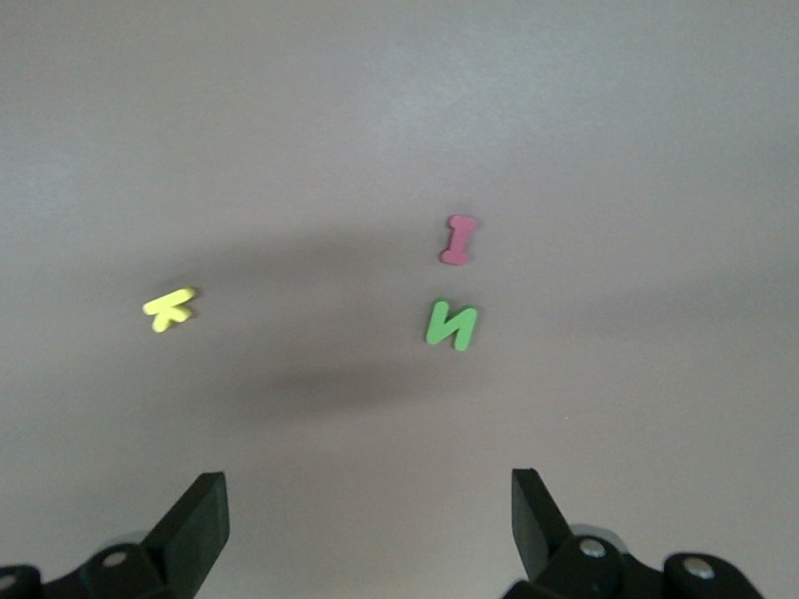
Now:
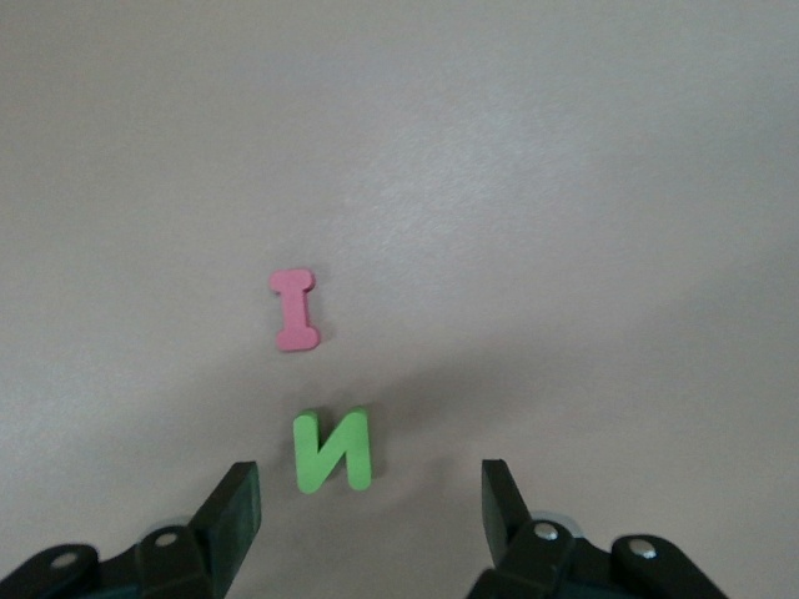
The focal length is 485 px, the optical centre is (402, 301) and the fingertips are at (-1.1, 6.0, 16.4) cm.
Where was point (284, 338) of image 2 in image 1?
[445, 255]
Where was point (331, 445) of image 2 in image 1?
[452, 322]
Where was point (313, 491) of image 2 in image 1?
[434, 343]
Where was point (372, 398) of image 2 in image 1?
[481, 305]
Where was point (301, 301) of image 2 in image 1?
[464, 236]
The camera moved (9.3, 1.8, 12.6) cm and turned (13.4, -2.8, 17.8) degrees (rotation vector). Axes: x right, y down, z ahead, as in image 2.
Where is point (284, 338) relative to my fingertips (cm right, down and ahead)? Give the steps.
Match in image 1: (445, 255)
Lens distortion: small
With the camera's turn undone = (445, 255) rotated by (-13.4, 2.8, -17.8) degrees = (470, 352)
Parallax in x = 470 − 284 = 186 px
Pixels from centre = 470 − 402 = 68 px
Depth = (focal length × move right − pixels from centre × move ahead) / parallax = (485 × 9.3 − 68 × 12.6) / 186 = (4510.5 − 856.8) / 186 = 3653.7 / 186 = 19.6 cm
Right of the camera = (x − centre x) × depth / focal length = (284 − 402) × 19.6 / 485 = -4.8 cm
Down from the camera = (y − centre y) × depth / focal length = (338 − 301) × 19.6 / 485 = 1.5 cm
From the fingertips = (right, down, depth) − fingertips = (-4.8, 1.5, 19.6) − (-1.1, 6.0, 16.4) = (-3.7, -4.5, 3.2) cm
Would closing now pinch that exact spot? no
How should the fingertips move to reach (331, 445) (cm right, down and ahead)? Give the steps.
Match in image 1: (452, 322)
Lens distortion: small
With the camera's turn undone = (452, 322) rotated by (-13.4, 2.8, -17.8) degrees = (500, 416)
Parallax in x = 500 − 331 = 169 px
Pixels from centre = 500 − 402 = 98 px
Depth = (focal length × move right − pixels from centre × move ahead) / parallax = (485 × 9.3 − 98 × 12.6) / 169 = (4510.5 − 1234.8) / 169 = 3275.7 / 169 = 19.4 cm
Right of the camera = (x − centre x) × depth / focal length = (331 − 402) × 19.4 / 485 = -2.8 cm
Down from the camera = (y − centre y) × depth / focal length = (445 − 301) × 19.4 / 485 = 5.8 cm
From the fingertips = (right, down, depth) − fingertips = (-2.8, 5.8, 19.4) − (-1.1, 6.0, 16.4) = (-1.7, -0.2, 3.0) cm
Would closing now pinch that exact spot? no
